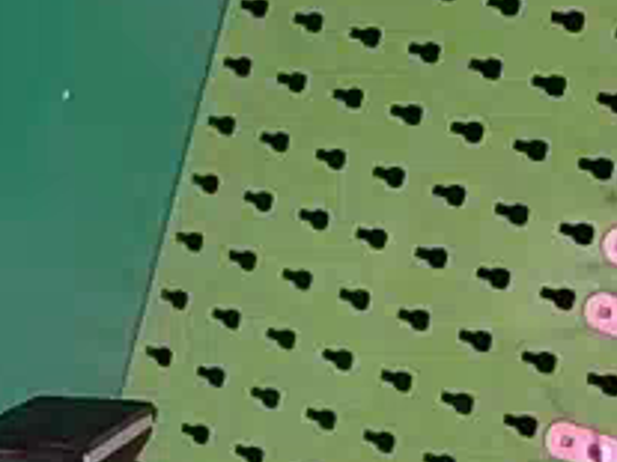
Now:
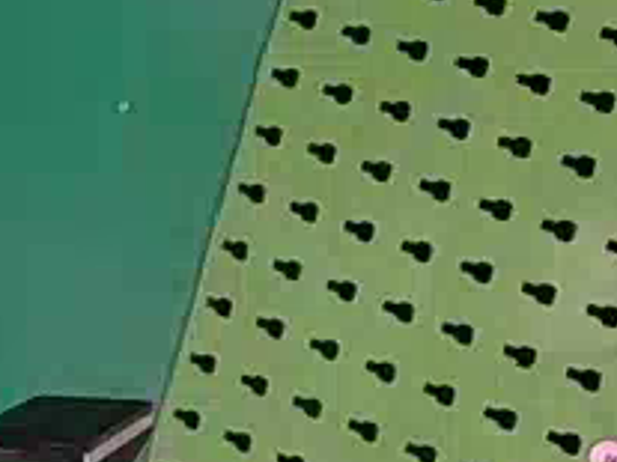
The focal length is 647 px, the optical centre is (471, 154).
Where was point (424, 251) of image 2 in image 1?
[379, 239]
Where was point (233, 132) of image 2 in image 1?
[186, 123]
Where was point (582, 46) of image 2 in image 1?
[533, 30]
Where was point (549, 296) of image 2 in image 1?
[503, 280]
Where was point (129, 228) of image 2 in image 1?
[76, 218]
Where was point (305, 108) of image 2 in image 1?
[258, 97]
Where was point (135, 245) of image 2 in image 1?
[83, 236]
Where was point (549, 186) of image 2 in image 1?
[502, 170]
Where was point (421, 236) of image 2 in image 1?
[375, 224]
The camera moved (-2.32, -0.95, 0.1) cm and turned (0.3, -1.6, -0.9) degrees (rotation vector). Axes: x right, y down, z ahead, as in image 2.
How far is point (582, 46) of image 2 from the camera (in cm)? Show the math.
In image 1: (533, 30)
Lens distortion: small
With the camera's turn undone = (533, 30) rotated by (-0.3, 1.6, 0.9) degrees = (553, 34)
Shift in x = 553 - 582 = -29 px
Pixels from centre = 553 - 471 = 82 px
Depth = (focal length * move right - pixels from centre * move ahead) / shift = (647 * (-2.32) - 82 * 0.1) / (-29) = (-1501.04 - 8.2) / (-29) = -1509.24 / (-29) = 52.0 cm
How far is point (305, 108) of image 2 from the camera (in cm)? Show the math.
In image 1: (258, 97)
Lens distortion: small
With the camera's turn undone = (258, 97) rotated by (-0.3, 1.6, 0.9) degrees = (279, 98)
Shift in x = 279 - 305 = -26 px
Pixels from centre = 279 - 471 = -192 px
Depth = (focal length * move right - pixels from centre * move ahead) / shift = (647 * (-2.32) - (-192) * 0.1) / (-26) = (-1501.04 - (-19.2)) / (-26) = -1481.84 / (-26) = 57.0 cm
